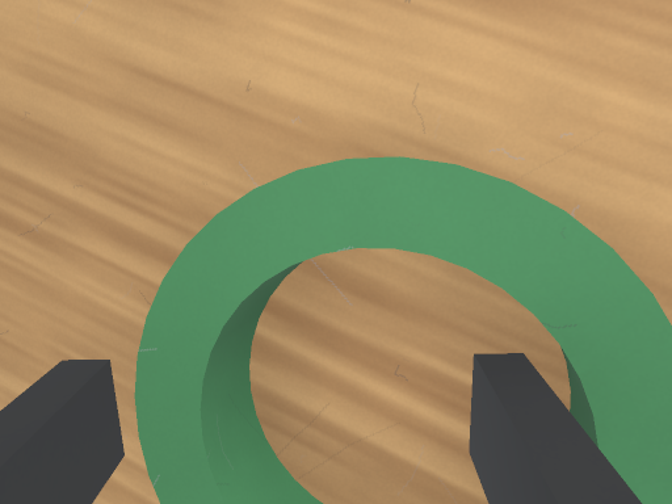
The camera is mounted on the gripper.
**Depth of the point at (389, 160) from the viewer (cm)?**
8.4 centimeters.

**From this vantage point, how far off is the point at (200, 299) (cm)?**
9.8 centimeters.

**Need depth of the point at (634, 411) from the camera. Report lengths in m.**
0.080 meters.

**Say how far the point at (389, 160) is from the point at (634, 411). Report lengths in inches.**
2.3 inches.

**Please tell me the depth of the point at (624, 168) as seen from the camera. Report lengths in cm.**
9.6 centimeters.

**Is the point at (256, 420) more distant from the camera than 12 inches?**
No.

